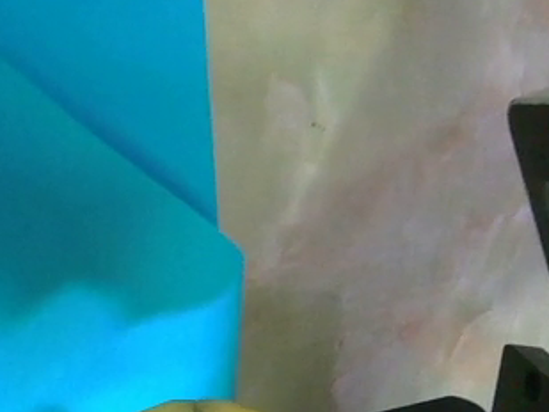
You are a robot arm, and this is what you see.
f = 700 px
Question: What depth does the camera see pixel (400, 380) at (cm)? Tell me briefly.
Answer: 18.7 cm, roughly.

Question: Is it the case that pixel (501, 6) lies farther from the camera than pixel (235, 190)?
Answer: Yes

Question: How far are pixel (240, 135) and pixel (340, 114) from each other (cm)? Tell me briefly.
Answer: 3.1 cm

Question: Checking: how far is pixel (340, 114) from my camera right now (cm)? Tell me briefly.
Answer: It's about 14.9 cm away.

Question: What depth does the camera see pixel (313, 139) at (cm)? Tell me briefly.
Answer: Roughly 14.4 cm.

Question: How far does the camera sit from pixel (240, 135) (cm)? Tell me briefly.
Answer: Somewhere near 12.7 cm.

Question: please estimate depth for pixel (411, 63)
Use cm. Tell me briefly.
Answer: 16.8 cm.

